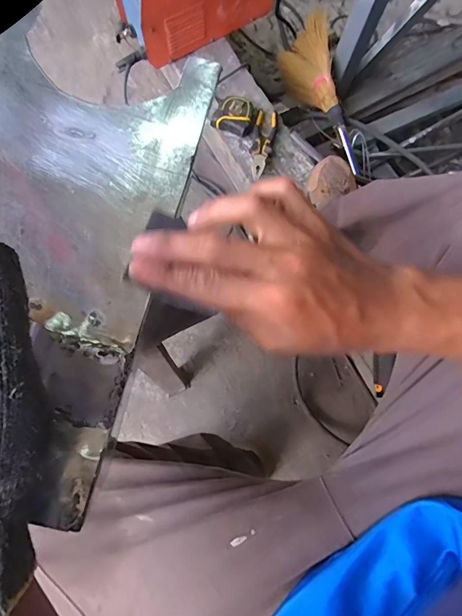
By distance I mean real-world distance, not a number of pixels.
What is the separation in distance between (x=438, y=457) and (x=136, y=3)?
86.4 cm

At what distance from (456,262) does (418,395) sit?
126 mm

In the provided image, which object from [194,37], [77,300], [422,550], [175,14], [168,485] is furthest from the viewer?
[194,37]

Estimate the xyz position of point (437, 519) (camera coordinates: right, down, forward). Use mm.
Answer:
(155, 157, 313)

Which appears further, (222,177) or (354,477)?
(222,177)

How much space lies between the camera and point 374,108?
1.050 m

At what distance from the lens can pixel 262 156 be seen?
77.2 centimetres

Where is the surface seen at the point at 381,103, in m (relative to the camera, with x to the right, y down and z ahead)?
(0.426, -0.589, 1.043)

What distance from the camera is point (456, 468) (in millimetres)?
327

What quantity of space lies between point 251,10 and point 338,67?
0.253 metres

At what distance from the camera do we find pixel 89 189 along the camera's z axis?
24.4 cm

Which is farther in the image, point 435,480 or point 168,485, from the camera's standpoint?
point 168,485

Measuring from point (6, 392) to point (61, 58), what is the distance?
44.95 inches

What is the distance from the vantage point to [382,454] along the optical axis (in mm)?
346

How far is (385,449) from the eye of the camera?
0.346m

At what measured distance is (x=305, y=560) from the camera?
13.48 inches

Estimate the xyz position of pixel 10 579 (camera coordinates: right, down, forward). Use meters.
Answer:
(-0.088, 0.106, 0.157)

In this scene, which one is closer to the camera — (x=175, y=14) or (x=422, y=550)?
(x=422, y=550)

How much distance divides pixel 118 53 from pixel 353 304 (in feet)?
3.435

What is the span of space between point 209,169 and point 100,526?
755 mm

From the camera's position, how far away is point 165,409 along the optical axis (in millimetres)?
810

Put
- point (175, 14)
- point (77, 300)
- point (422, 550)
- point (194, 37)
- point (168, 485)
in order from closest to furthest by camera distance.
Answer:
point (77, 300) < point (422, 550) < point (168, 485) < point (175, 14) < point (194, 37)

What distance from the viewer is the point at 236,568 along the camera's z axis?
13.53 inches
